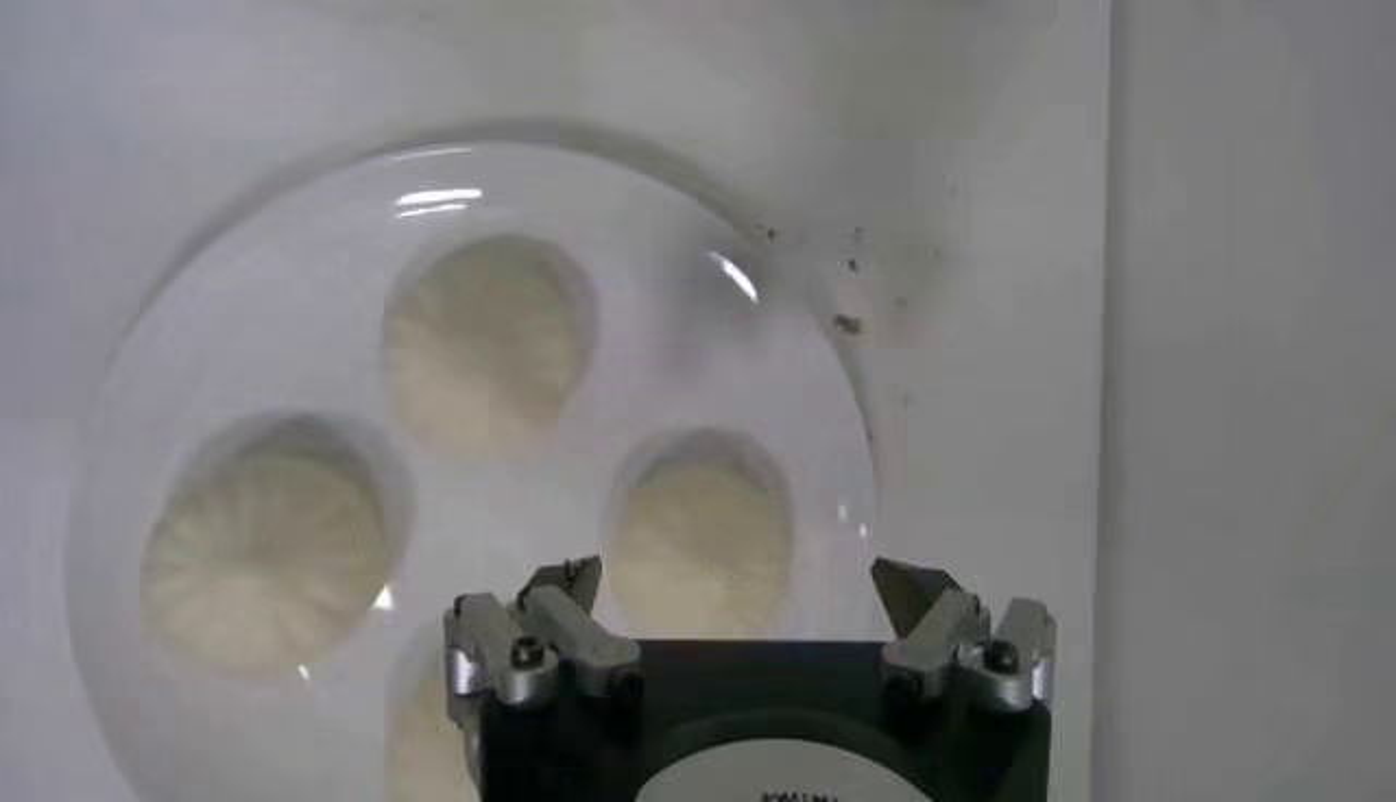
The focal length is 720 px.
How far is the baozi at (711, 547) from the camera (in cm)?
33.5
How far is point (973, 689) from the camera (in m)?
0.148
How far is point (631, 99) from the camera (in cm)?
33.0
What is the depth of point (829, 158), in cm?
35.1
